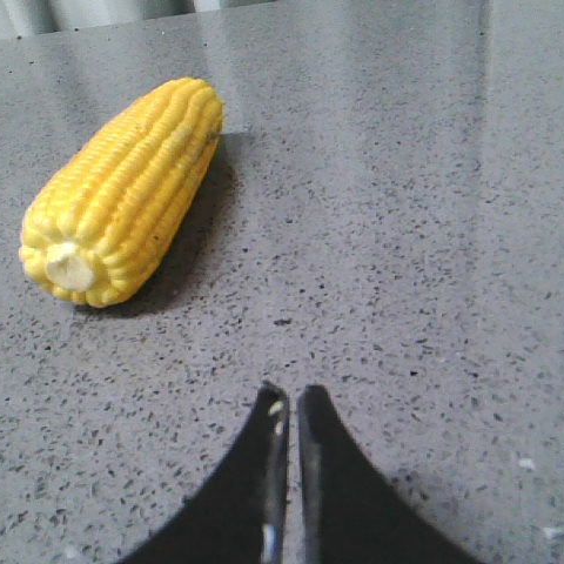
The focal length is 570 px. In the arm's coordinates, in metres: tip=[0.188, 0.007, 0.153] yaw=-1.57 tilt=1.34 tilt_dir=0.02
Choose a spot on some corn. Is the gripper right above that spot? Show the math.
Corn: pixel (102, 222)
Spot straight below the gripper: (316, 538)
Offset right in the picture ≈ -0.064 m
Offset up in the picture ≈ 0.095 m
Picture right, in the arm's axes = (cos(yaw), sin(yaw)) = (cos(-1.57), sin(-1.57)) = (0.001, -1.000)
Picture up, in the arm's axes = (-sin(yaw), cos(yaw)) = (1.000, 0.001)
Move = offset right × picture right + offset up × picture up = -0.064 × (0.001, -1.000) + 0.095 × (1.000, 0.001) = (0.095, 0.064) m
Goal = tip + move = (0.188, 0.007) + (0.095, 0.064) = (0.283, 0.071) m
Distance to move = √(0.095² + 0.064²) = 0.115 m
Lined up (within 0.02 m)? 0.115 ≥ 0.02, so no
